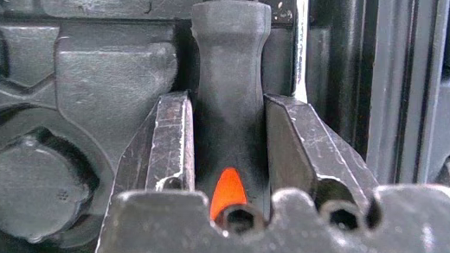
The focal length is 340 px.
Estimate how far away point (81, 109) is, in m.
0.096
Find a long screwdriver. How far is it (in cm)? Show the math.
Location: (230, 29)
Edges: (199, 50), (261, 50)
Size in pixels = 261 - 199 = 62 px
Physical size: about 1.6 cm
Depth = focal length * physical size / size in pixels = 340 * 1.6 / 62 = 8.8 cm
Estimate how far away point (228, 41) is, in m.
0.084
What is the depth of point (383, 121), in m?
0.103
